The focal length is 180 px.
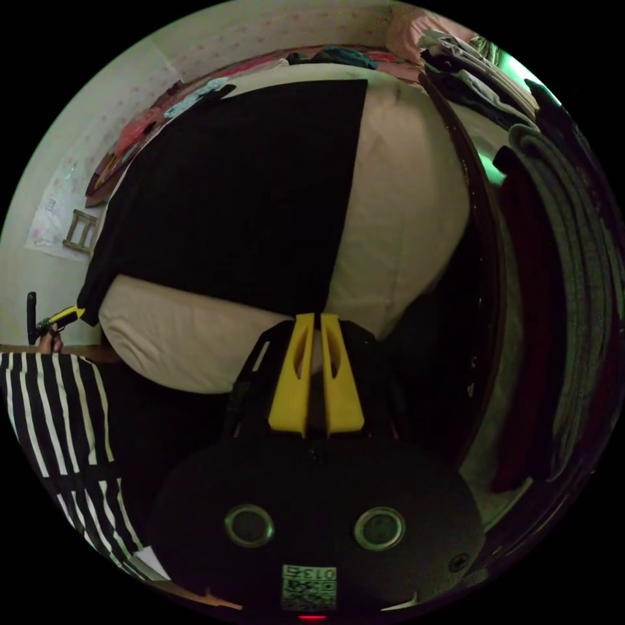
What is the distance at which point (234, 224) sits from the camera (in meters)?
0.190

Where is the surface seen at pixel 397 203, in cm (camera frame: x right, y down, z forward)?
(9.9, -13.4, 17.7)

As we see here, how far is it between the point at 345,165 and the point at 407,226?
11.1 centimetres

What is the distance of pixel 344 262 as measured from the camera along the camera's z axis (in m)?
0.193

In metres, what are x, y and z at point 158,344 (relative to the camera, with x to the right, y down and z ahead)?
(-0.233, 0.041, 0.213)

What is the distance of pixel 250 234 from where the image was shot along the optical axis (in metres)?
0.192

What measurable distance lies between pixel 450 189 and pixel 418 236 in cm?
10.4

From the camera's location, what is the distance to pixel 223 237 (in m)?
0.192

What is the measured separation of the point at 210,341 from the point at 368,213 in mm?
244

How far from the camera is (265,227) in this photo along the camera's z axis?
19.0cm

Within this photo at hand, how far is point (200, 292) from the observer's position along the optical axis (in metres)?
0.205

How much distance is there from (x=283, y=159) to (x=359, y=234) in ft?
0.460

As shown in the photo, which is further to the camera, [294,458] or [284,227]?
[284,227]

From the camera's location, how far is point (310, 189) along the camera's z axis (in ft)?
0.609

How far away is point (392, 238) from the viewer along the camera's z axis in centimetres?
18.0

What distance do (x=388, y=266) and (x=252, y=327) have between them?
0.168 metres

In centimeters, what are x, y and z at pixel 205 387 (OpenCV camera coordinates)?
(-14.7, 9.6, 21.1)

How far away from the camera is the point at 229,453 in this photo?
0.044 metres

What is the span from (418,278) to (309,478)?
200 millimetres

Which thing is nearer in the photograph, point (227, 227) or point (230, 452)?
point (230, 452)
